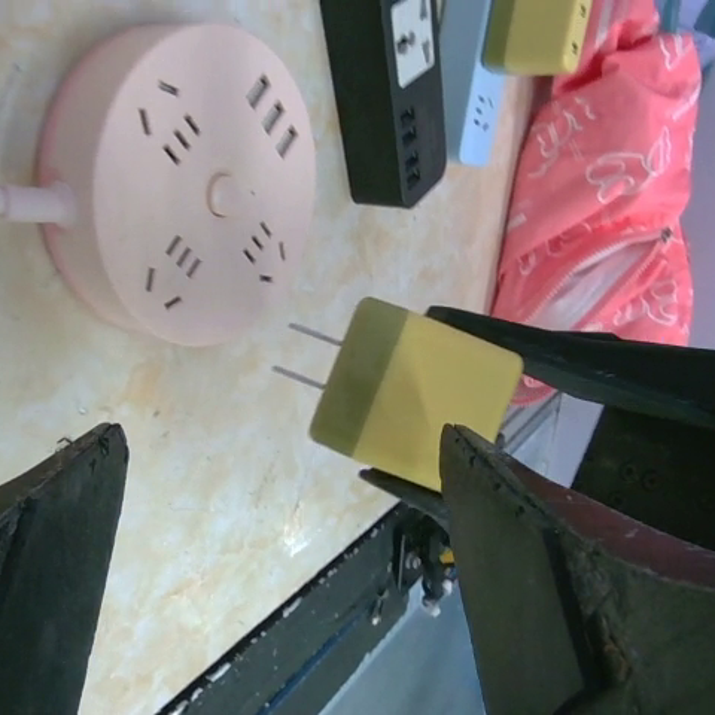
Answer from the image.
Q: Suppose a bug flipped the camera feed horizontally. Would the pink adapter seen at [172, 197] then show up to the left or right of the plug seen at [422, 379]?
A: right
Q: If the photo were cut vertically halfway between the pink adapter seen at [172, 197] and the plug seen at [422, 379], would the plug seen at [422, 379] be on the right or left piece?
A: right
